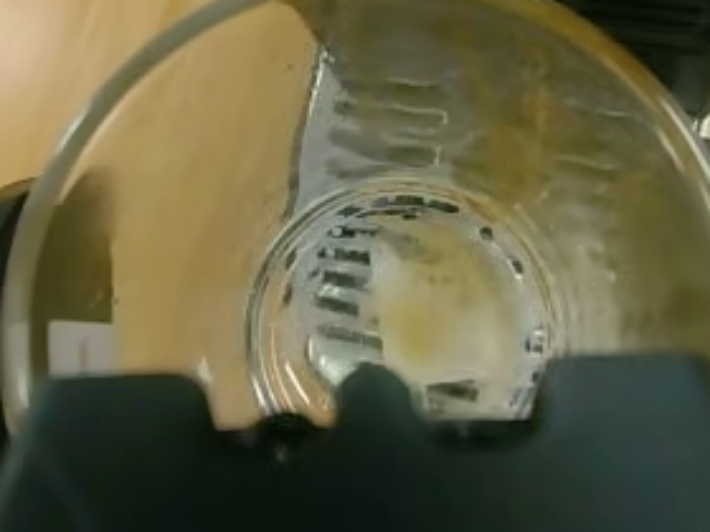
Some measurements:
Looking at pixel (92,62) and pixel (640,393), the one further back is pixel (92,62).
The camera sees pixel (569,477) at a depth of 5.1 centimeters.
In this image, the depth of pixel (470,480) is roughly 5.1 centimeters.
Pixel (622,39) appears at a camera distance of 12.9 centimeters.
The depth of pixel (536,464) is 5.1 centimeters.
Seen from the camera, pixel (617,6) lies at a depth of 11.9 centimeters.
